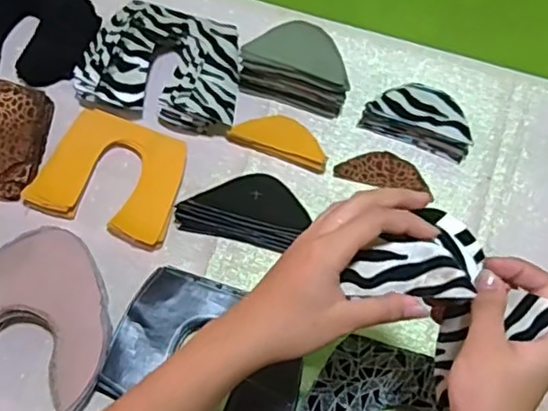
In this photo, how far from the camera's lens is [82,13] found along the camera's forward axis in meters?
0.769

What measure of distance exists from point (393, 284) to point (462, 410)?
0.084 m

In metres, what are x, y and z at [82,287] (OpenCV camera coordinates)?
(-0.186, 0.081, 0.572)

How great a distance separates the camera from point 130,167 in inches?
27.40

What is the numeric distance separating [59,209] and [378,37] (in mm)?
431

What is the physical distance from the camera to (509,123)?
744 mm

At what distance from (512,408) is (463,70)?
512 mm

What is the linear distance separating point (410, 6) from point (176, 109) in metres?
0.295

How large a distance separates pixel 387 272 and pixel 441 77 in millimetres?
438

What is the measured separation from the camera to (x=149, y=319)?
1.917ft

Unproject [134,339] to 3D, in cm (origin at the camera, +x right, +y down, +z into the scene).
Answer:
(-13.6, 13.1, 57.0)

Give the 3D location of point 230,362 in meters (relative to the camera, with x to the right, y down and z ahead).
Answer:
(-0.026, 0.094, 0.354)

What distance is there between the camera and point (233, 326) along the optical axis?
1.191ft

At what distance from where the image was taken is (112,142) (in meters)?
0.685

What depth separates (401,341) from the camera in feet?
2.009

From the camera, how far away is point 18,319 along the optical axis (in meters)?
0.579

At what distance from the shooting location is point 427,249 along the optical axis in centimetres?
37.6

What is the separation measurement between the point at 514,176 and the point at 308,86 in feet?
0.822
